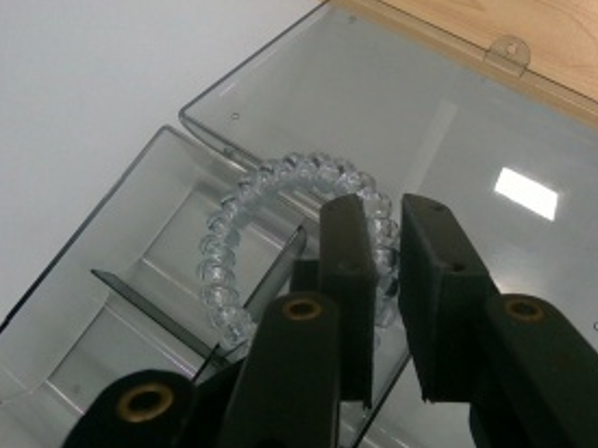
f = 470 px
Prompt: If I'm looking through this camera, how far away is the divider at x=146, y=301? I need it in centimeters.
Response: 20.5

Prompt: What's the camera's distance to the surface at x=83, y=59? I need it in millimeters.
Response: 251

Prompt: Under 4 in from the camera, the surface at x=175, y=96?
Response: No

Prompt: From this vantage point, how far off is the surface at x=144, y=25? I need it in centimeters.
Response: 25.3

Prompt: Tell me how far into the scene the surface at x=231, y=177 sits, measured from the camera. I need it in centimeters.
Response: 21.4

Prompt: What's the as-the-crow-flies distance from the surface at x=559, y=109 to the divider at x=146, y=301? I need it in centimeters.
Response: 20.0

